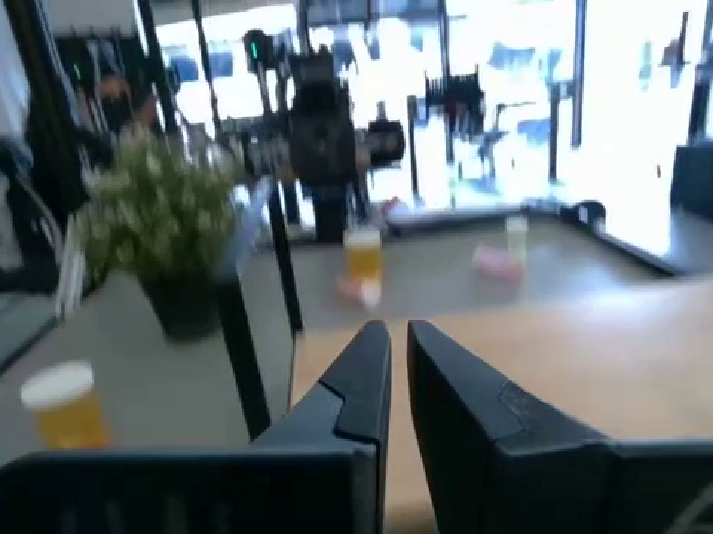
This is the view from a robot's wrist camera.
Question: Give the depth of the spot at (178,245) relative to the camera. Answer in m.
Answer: 0.45

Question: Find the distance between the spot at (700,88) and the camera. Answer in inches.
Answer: 143

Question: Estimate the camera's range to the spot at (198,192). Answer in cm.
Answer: 45

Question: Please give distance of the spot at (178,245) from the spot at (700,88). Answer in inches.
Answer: 175

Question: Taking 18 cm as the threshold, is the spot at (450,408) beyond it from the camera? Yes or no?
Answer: No

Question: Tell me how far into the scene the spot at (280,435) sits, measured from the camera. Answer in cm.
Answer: 6

